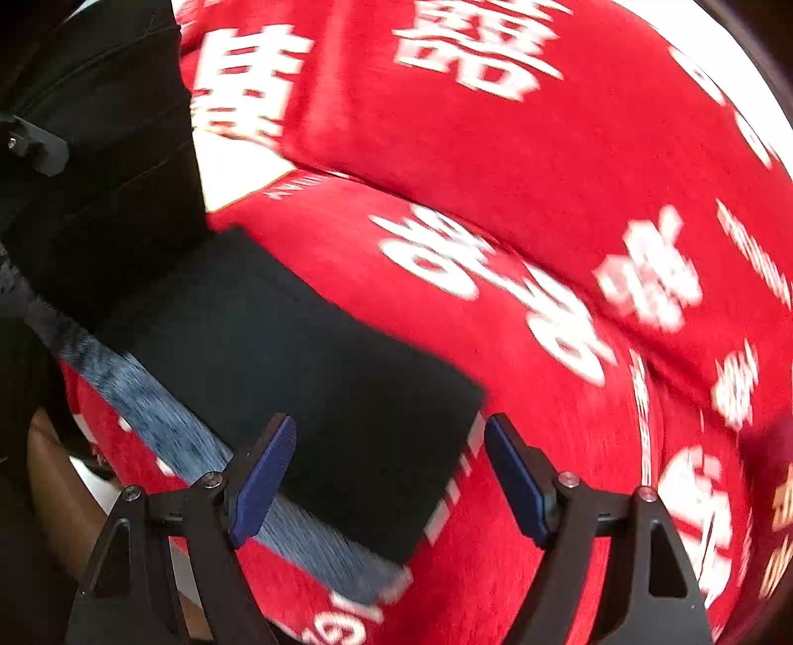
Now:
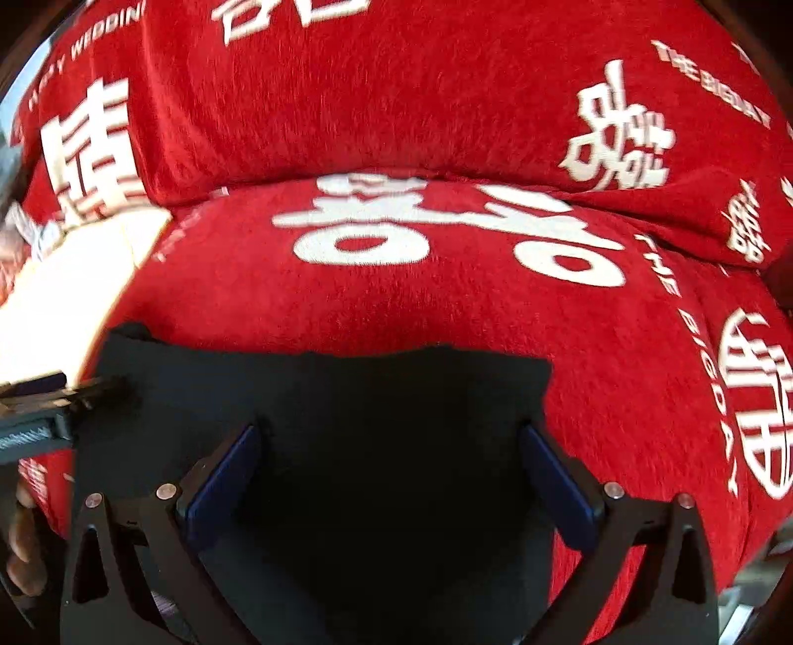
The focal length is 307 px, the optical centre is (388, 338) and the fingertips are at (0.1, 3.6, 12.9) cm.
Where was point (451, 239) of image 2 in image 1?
[488, 293]
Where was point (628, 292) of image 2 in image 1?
[599, 386]
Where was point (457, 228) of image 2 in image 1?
[496, 288]
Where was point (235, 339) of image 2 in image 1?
[318, 283]
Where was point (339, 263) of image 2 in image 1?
[411, 271]
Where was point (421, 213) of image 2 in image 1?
[477, 266]
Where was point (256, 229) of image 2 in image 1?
[359, 217]
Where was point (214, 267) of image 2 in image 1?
[318, 227]
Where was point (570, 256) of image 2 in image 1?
[568, 343]
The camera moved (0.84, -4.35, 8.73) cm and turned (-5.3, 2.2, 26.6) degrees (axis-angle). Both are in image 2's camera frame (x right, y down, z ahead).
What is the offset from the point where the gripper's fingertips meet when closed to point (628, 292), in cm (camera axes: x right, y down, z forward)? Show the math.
In image 1: (599, 386)
Lens distortion: too large to triangulate
Depth ≈ 22.2 cm
Right of the camera ≈ 22.7 cm
Down from the camera ≈ -4.4 cm
Offset = (right, down, depth) − fingertips = (22.7, -4.4, 22.2) − (0.1, 3.6, 12.9) = (22.6, -8.0, 9.3) cm
Between the fingers? no
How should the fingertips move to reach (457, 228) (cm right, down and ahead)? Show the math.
In image 1: (496, 288)
Lens distortion: too large to triangulate
Depth ≈ 26.9 cm
Right of the camera ≈ 6.4 cm
Down from the camera ≈ -10.3 cm
Offset = (right, down, depth) − fingertips = (6.4, -10.3, 26.9) − (0.1, 3.6, 12.9) = (6.3, -13.9, 14.0) cm
Between the fingers? no
